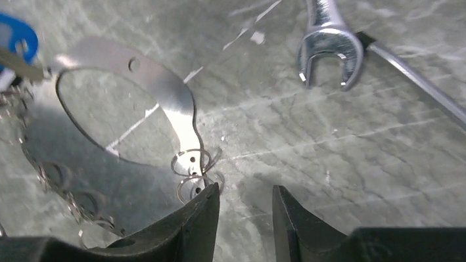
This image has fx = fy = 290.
left/right distance from the fingertips to the spanner at (330, 39)
right: 42 mm
